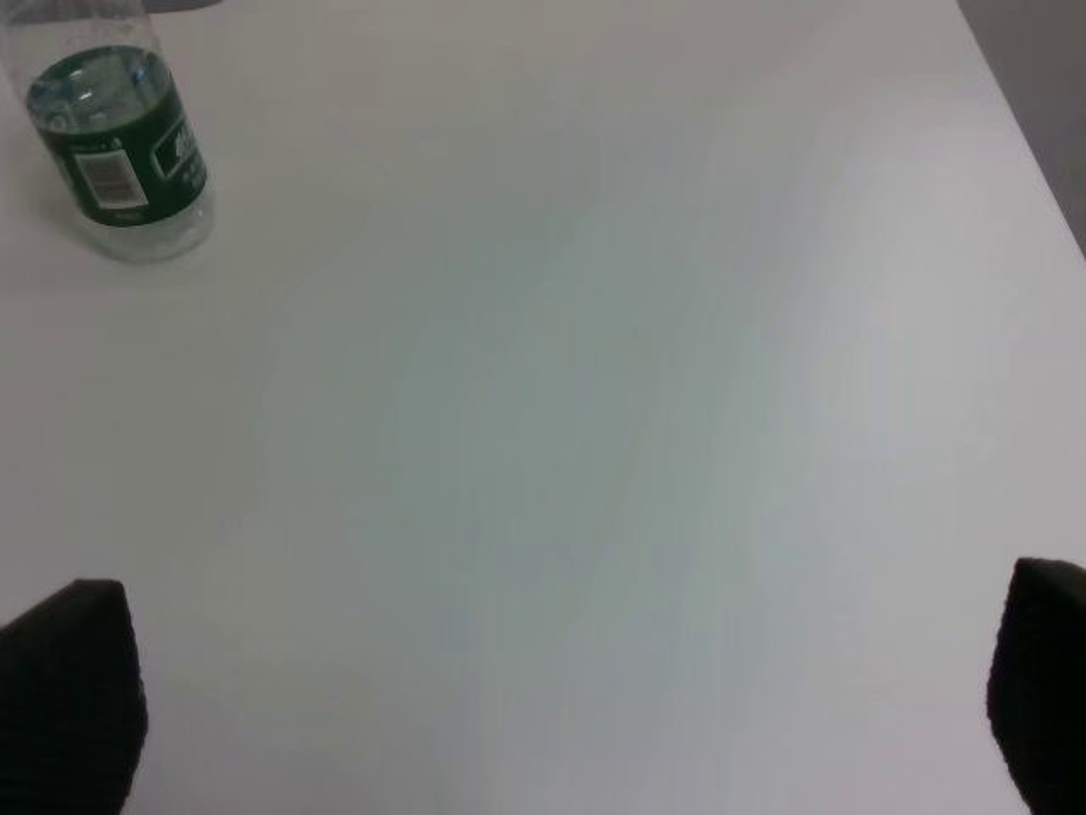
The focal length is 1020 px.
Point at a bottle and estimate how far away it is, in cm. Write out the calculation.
Position in the image: (114, 153)
Opposite edges: (46, 144), (177, 93)
Apparent size = sqrt((177 - 46)^2 + (144 - 93)^2) = 141 px
True size: about 5.4 cm
Depth = focal length * true size / apparent size = 1020 * 5.4 / 141 = 39.1 cm
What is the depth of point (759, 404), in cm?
39.3
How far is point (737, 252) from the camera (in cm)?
44.4
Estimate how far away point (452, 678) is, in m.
0.329
